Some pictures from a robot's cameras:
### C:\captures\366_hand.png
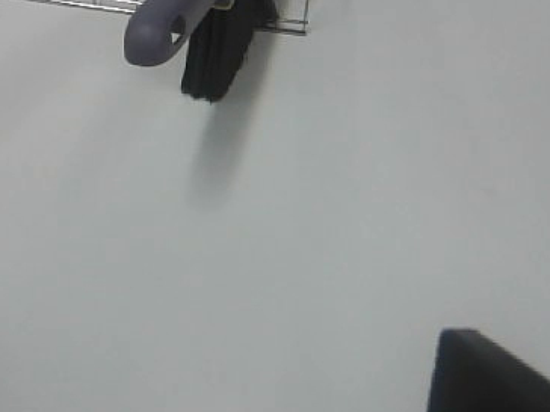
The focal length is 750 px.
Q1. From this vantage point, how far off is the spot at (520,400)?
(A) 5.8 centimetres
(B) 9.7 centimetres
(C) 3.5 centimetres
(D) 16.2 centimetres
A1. (B) 9.7 centimetres

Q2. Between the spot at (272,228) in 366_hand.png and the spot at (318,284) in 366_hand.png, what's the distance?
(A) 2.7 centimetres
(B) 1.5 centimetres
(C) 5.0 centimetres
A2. (C) 5.0 centimetres

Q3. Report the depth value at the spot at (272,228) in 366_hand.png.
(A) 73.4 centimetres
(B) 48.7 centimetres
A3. (B) 48.7 centimetres

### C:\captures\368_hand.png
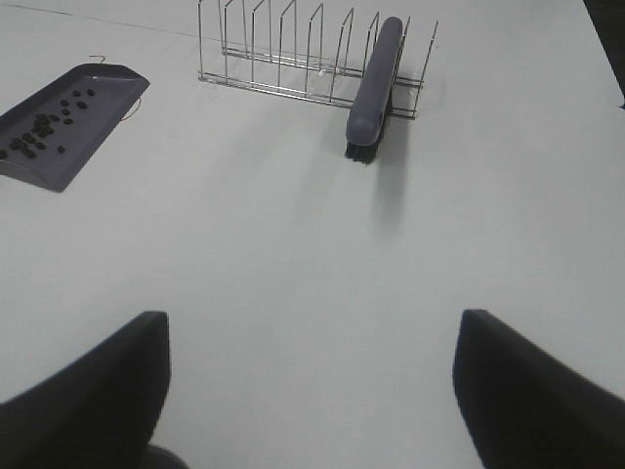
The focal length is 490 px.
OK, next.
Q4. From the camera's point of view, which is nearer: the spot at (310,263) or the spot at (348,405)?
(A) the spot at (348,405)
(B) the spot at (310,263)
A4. (A) the spot at (348,405)

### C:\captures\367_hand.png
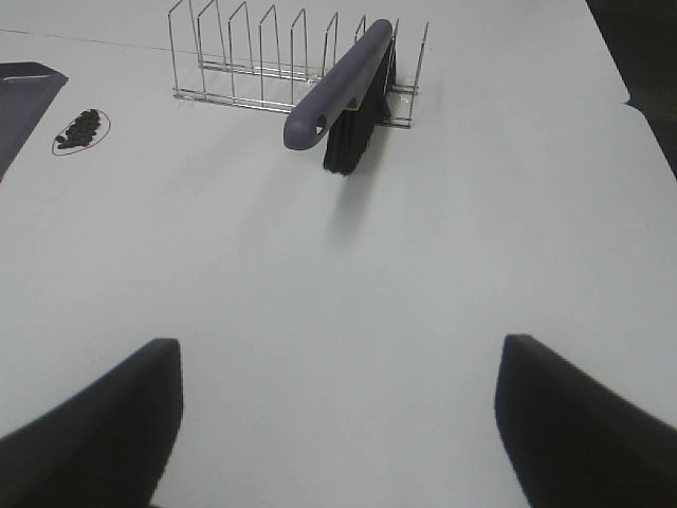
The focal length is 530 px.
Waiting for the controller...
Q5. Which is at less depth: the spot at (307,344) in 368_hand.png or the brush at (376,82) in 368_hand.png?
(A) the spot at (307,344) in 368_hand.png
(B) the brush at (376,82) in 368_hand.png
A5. (A) the spot at (307,344) in 368_hand.png

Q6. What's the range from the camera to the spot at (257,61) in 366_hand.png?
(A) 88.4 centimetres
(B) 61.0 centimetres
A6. (B) 61.0 centimetres

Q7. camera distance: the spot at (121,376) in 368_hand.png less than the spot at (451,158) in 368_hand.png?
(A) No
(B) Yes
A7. (B) Yes

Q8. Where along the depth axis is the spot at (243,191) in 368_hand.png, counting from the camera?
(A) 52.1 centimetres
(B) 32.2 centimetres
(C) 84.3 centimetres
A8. (A) 52.1 centimetres

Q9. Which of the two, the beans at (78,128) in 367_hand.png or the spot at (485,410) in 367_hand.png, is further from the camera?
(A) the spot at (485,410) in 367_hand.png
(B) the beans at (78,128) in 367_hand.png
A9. (B) the beans at (78,128) in 367_hand.png

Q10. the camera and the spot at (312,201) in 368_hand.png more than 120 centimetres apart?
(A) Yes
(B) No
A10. (B) No

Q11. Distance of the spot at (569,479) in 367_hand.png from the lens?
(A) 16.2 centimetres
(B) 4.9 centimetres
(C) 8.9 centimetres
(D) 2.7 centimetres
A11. (C) 8.9 centimetres

